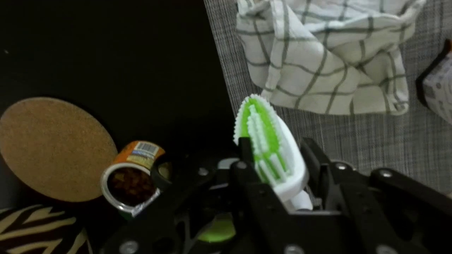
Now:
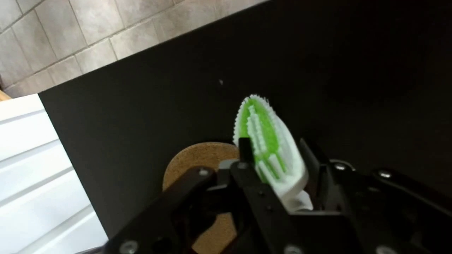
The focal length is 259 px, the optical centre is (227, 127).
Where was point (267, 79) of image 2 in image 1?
[38, 42]
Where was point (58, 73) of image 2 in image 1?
out of view
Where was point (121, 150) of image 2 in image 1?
out of view
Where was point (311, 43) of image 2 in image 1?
[52, 12]
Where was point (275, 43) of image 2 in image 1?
[32, 17]
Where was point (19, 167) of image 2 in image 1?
out of view
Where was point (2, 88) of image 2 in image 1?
out of view
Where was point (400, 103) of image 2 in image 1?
[115, 37]
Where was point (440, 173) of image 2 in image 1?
[154, 73]
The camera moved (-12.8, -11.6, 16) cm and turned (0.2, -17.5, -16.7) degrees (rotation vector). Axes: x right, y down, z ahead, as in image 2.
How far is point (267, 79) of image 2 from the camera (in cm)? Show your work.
Same point in image 1: (38, 42)
Lens distortion: small
Corrected for the turn = (38, 42) rotated by (-0.2, 17.5, 16.7) degrees = (165, 21)
Shift in x = 165 - 267 = -102 px
Pixels from centre = 165 - 227 = -62 px
Depth = (focal length · move right - pixels from centre · move ahead) / shift = (259 · (-12.8) - (-62) · 16) / (-102) = (-3315.2 - (-992)) / (-102) = -2323.2 / (-102) = 22.8 cm
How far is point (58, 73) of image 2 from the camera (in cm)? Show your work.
Same point in image 1: out of view, so can't triangulate
Depth ≈ 168.6 cm
